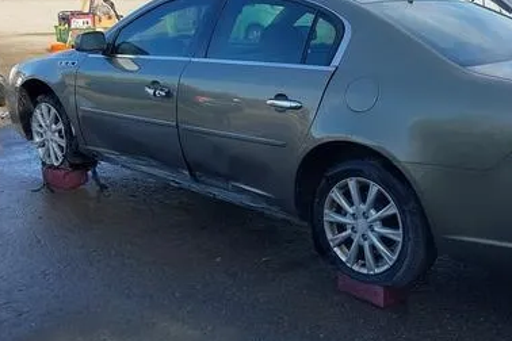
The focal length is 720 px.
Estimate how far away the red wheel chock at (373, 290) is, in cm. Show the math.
Opposite edges: (336, 284), (404, 302)
Physical span: about 35.3 cm
Span in pixels = sqrt((404 - 336)^2 + (302 - 284)^2) = 70 px
Distance = focal length * physical span / span in pixels = 720 * 35.3 / 70 = 363.1 cm
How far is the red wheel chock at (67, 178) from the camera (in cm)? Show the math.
Opposite edges: (42, 177), (87, 181)
Physical span: about 34.4 cm
Span in pixels = sqrt((87 - 42)^2 + (181 - 177)^2) = 45 px
Distance = focal length * physical span / span in pixels = 720 * 34.4 / 45 = 550.4 cm
